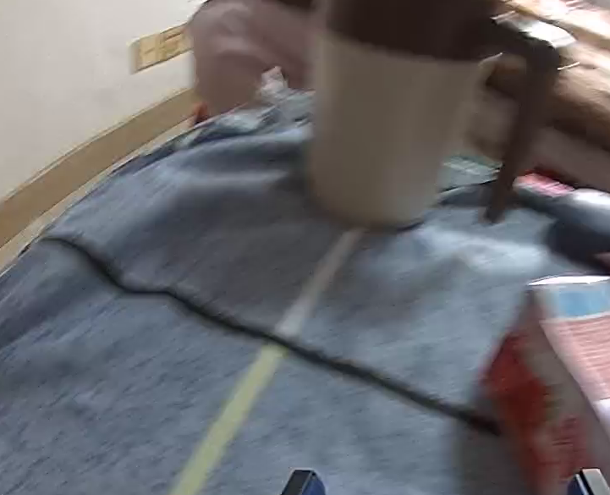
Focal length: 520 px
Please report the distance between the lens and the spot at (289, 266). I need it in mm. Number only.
228
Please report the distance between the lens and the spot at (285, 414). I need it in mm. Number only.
171
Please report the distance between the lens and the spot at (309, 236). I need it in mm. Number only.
245
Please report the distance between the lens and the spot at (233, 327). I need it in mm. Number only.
199
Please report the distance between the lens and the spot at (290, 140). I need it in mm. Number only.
285
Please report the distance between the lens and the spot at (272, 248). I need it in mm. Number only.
235
